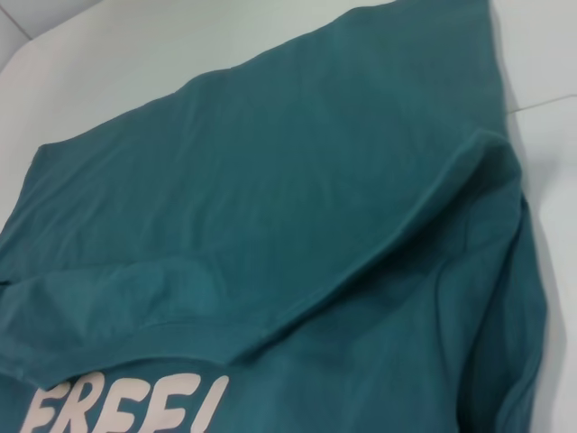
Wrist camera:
The depth of pixel column 494, row 390 is 24.1 cm.
Between pixel column 360, row 116 and pixel column 494, row 390, the distance is 22.6 cm.
Seen from the camera, pixel column 394, row 23 lies at a depth of 45.8 cm.
Measured from the camera, pixel column 250, row 96 sits behind pixel column 375, row 202 by 16.8 cm.
In this image, the depth of pixel column 111, row 384 is roughly 36.2 cm.
